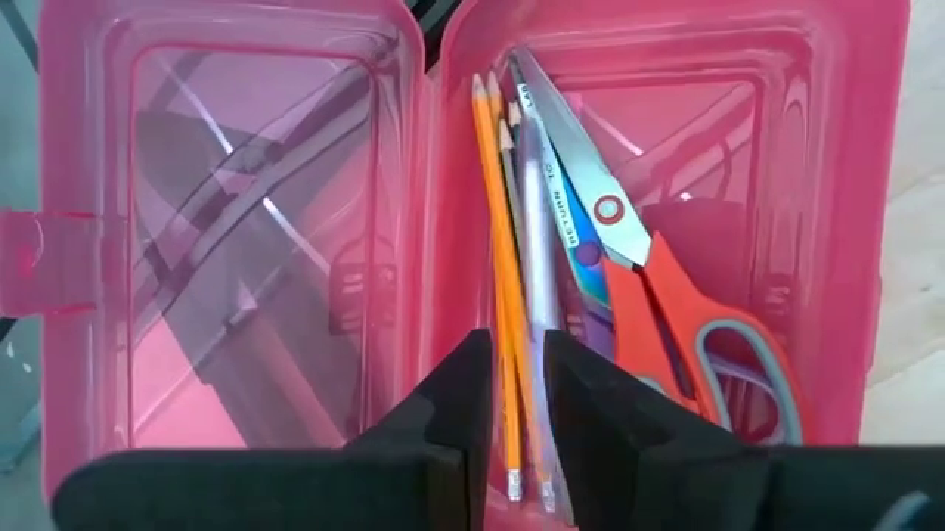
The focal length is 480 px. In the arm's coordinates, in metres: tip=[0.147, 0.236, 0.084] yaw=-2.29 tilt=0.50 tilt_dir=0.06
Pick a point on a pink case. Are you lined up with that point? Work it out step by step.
Pink case: pixel (244, 334)
Going straight down, the gripper lands at: (578, 318)
Offset right in the picture ~ -0.155 m
Offset up in the picture ~ -0.012 m
Picture right, in the arm's axes = (cos(yaw), sin(yaw)) = (cos(-2.29), sin(-2.29)) = (-0.659, -0.752)
Picture up, in the arm's axes = (-sin(yaw), cos(yaw)) = (0.752, -0.659)
Move = offset right * picture right + offset up * picture up = -0.155 * (-0.659, -0.752) + (-0.012) * (0.752, -0.659) = (0.093, 0.124) m
Target = tip + move = (0.147, 0.236) + (0.093, 0.124) = (0.240, 0.360) m
Length of the move = sqrt(0.093**2 + 0.124**2) = 0.155 m
Lined up (within 0.02 m)? 0.155 >= 0.02, so no
